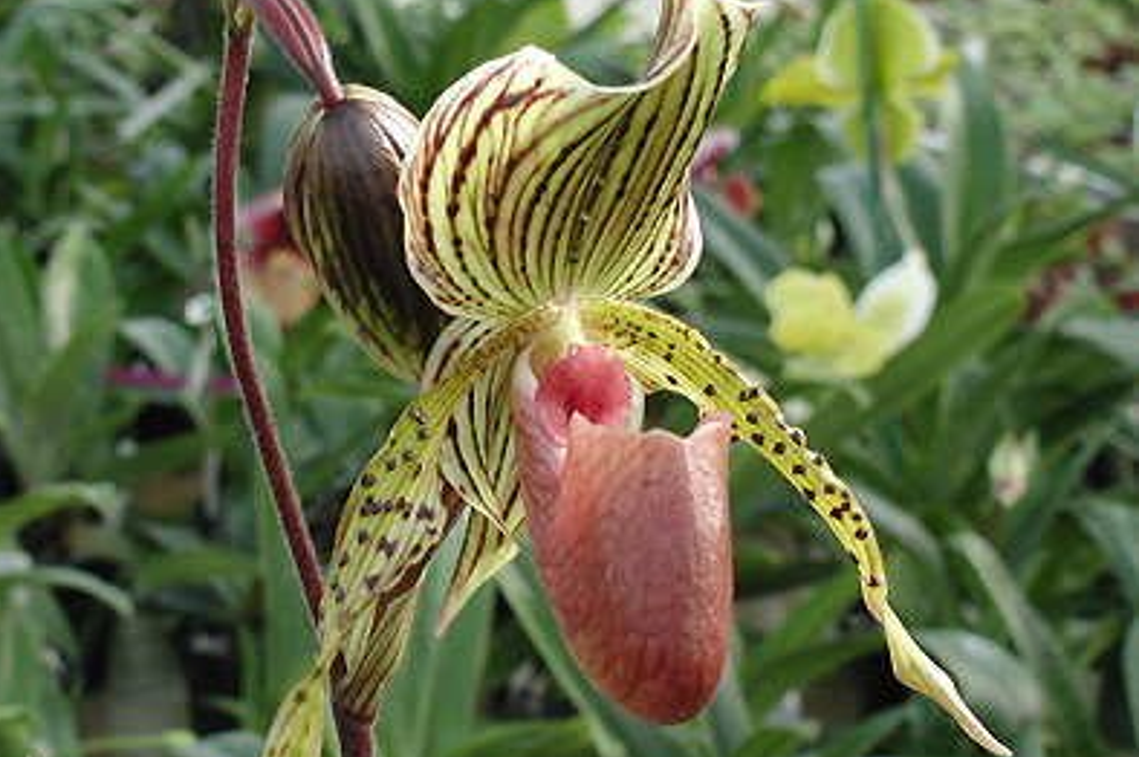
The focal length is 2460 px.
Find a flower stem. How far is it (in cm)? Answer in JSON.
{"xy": [238, 316], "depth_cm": 37.8}
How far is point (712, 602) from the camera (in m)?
0.357
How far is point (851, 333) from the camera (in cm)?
81.9
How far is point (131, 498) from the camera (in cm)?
100.4
